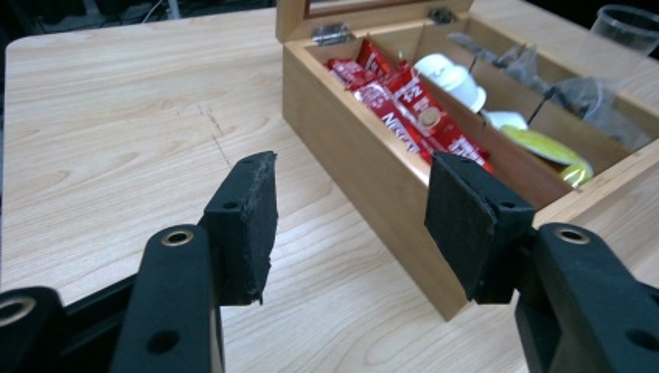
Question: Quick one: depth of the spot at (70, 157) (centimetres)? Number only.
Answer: 26.4

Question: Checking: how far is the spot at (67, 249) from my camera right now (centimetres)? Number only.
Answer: 21.3

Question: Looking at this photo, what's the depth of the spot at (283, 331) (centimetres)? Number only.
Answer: 19.4

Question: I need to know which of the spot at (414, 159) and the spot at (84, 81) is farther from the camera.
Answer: spot at (84, 81)

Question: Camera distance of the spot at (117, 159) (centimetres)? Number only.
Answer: 26.8

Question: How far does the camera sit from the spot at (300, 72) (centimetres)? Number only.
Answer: 26.5

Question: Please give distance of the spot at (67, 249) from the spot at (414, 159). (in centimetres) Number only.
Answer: 22.3

